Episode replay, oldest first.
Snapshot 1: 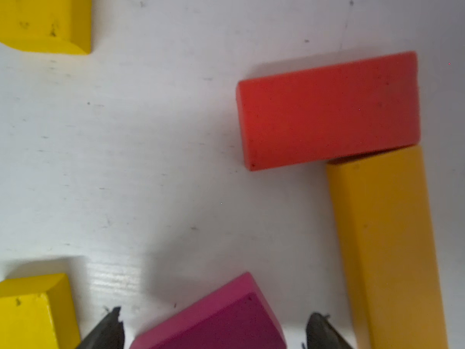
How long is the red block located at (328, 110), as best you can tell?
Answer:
62 millimetres
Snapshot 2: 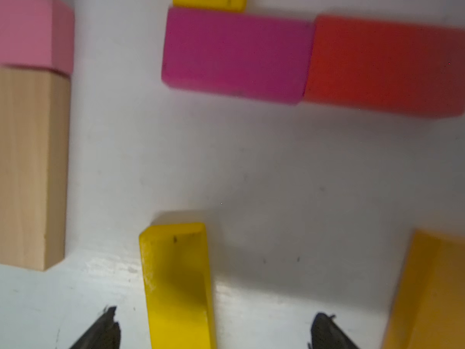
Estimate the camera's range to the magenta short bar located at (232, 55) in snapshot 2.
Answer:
107 millimetres
